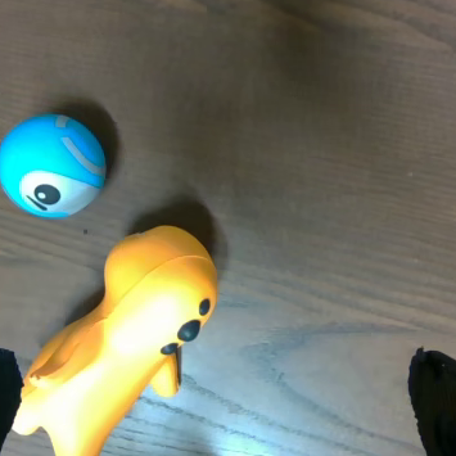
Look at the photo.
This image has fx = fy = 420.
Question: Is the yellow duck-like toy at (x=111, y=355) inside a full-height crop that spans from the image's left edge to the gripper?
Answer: yes

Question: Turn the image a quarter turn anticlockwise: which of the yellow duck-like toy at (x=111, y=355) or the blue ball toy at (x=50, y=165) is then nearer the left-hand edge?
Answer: the blue ball toy

